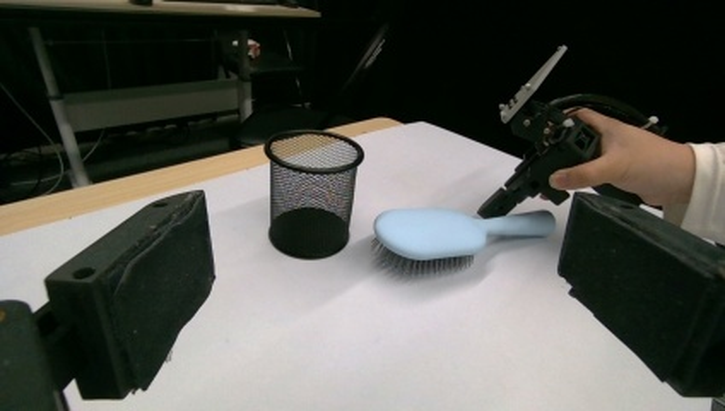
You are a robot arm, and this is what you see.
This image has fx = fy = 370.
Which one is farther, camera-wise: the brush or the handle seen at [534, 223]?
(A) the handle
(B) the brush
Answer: A
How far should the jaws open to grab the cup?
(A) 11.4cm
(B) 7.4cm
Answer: B
